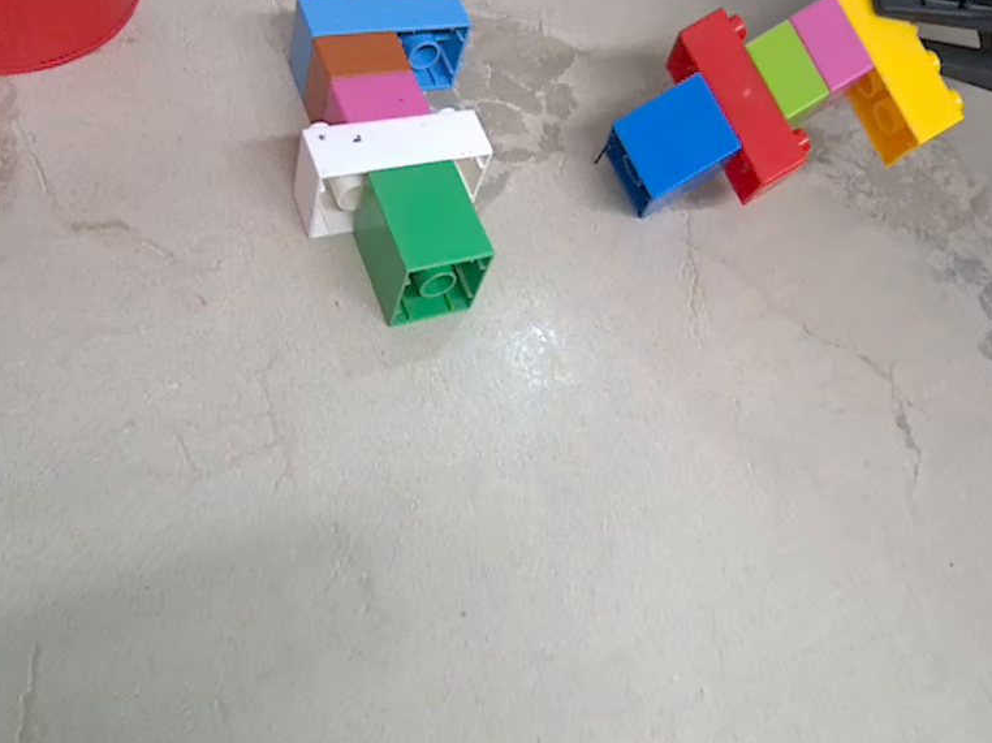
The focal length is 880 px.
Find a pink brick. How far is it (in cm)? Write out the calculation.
Location: (361, 94)
Edge pixels: (329, 101), (423, 94)
Size in the image = sqrt((423 - 329)**2 + (101 - 94)**2) = 94 px
Physical size ~ 3.2 cm
Depth = focal length * physical size / size in the image = 880 * 3.2 / 94 = 30.0 cm
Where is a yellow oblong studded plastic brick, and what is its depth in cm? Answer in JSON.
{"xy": [908, 106], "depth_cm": 33.7}
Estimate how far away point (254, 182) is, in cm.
30.9
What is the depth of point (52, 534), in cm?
23.8
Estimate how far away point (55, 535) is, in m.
0.238
